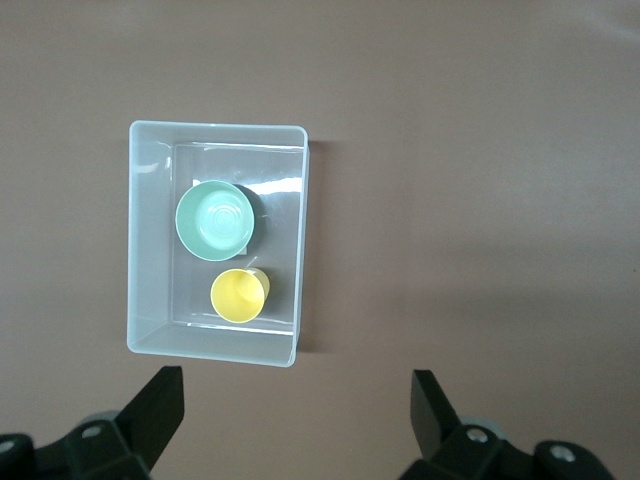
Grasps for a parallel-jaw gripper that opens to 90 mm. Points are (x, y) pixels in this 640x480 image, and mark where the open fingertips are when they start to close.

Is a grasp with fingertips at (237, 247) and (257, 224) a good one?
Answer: No

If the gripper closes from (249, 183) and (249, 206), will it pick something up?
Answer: No

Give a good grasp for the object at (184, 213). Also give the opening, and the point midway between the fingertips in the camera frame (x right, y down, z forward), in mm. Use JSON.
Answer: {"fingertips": [[213, 269], [216, 230]], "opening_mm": 62, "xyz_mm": [-171, 9, 614]}

